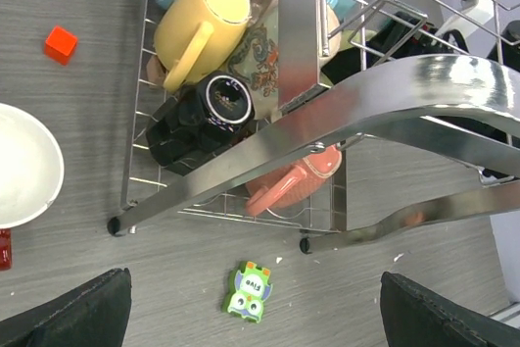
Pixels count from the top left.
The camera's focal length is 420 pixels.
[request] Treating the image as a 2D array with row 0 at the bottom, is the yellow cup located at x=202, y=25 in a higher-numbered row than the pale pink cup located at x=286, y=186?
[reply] yes
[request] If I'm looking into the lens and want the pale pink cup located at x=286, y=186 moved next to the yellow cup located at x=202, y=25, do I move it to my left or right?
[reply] right
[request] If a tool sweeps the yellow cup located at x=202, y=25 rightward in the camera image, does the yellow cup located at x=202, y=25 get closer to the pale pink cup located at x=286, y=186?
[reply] yes
